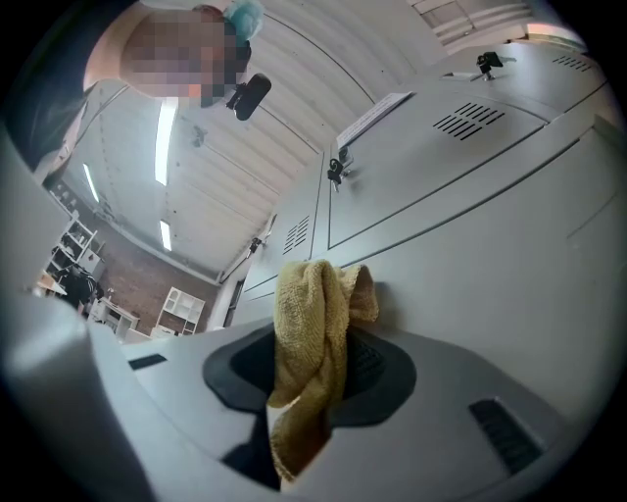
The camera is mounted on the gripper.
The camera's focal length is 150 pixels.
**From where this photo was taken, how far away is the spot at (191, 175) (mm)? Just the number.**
1574

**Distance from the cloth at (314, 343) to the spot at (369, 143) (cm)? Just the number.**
29.6

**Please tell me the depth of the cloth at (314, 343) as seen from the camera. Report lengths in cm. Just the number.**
6.9

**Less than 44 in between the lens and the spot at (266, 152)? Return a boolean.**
False

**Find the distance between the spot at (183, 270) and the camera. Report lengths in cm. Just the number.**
341.8

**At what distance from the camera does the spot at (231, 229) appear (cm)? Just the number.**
243.0

